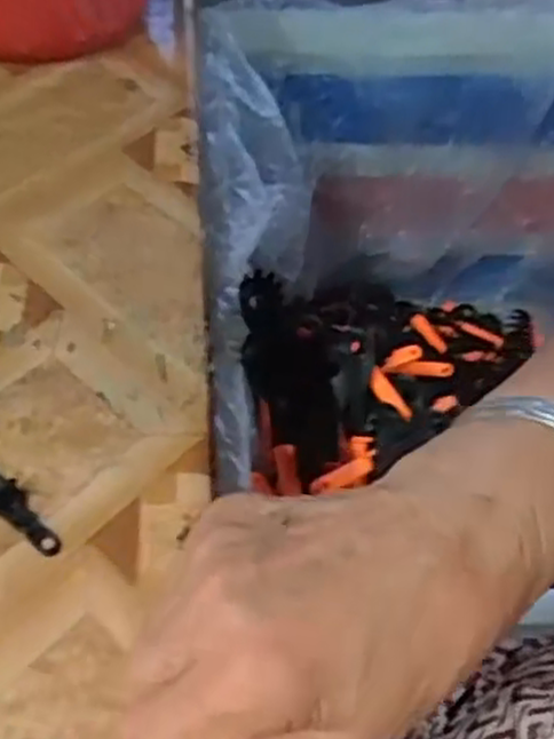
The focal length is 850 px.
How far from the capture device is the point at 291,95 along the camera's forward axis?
1.171 metres

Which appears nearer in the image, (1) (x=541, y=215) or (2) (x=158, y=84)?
(2) (x=158, y=84)

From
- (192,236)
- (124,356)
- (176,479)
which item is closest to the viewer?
(176,479)

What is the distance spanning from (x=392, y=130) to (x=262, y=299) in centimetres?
56.7

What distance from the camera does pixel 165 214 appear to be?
0.465 meters

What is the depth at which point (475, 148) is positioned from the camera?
1.232m

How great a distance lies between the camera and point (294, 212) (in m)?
0.942

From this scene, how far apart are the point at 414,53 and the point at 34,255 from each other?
35.58 inches

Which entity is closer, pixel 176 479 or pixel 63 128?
pixel 176 479

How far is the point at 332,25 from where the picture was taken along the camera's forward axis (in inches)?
46.20

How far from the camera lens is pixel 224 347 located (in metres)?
0.711

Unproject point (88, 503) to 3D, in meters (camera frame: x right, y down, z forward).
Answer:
(-0.078, 0.056, 0.342)

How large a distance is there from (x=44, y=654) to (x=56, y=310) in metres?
0.174

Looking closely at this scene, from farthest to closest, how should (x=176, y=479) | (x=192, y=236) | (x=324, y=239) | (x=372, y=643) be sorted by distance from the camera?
(x=324, y=239)
(x=192, y=236)
(x=176, y=479)
(x=372, y=643)

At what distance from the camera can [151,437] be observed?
0.364m

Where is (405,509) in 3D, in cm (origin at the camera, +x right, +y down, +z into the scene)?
(3.8, 4.2, 25.4)

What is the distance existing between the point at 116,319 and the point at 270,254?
0.556m

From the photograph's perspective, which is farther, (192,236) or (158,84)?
(158,84)

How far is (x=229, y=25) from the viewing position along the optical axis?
1.086 meters

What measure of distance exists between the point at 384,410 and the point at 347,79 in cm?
63.9

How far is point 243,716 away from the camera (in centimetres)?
21.7

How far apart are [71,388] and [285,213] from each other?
0.581 metres

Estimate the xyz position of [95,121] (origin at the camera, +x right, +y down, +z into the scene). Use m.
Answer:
(-0.113, -0.153, 0.528)
